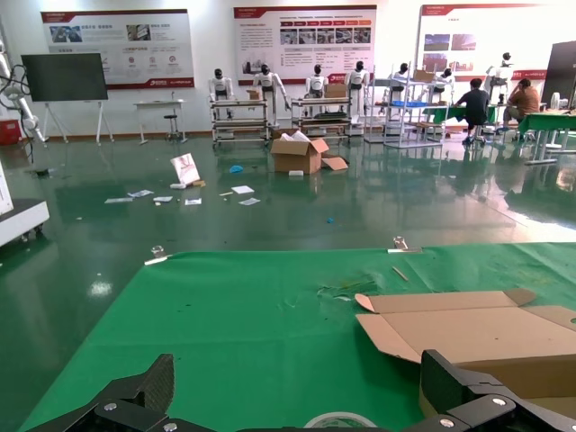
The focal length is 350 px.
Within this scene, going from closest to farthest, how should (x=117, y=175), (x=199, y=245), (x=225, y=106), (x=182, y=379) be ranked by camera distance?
(x=182, y=379)
(x=199, y=245)
(x=117, y=175)
(x=225, y=106)

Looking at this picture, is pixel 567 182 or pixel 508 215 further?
pixel 567 182

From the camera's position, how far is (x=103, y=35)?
5.362m

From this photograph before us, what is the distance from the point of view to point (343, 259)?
76.1 centimetres

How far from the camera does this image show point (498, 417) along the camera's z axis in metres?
0.099

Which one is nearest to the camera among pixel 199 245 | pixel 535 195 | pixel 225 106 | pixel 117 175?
pixel 199 245

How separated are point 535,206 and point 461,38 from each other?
12.448ft

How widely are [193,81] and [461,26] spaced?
4.403 meters

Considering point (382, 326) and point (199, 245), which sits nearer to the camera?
point (382, 326)

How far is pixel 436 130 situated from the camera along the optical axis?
18.352 ft

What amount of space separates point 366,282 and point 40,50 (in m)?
6.657

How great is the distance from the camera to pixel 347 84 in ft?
18.032

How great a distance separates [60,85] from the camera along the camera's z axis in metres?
5.548

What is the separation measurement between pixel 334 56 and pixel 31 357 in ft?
18.706

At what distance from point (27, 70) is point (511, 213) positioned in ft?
21.828

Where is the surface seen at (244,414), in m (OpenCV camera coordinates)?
(-0.048, 0.233, 0.407)

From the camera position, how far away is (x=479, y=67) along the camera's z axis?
5638mm

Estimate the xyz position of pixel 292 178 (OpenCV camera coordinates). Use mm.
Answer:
(74, -405, 4034)

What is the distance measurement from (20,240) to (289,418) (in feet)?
9.307

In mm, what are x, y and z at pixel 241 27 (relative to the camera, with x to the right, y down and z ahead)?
(-695, -2958, 5556)

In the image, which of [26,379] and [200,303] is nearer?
[200,303]

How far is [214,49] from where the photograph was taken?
5.587m

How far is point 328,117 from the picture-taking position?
18.527ft
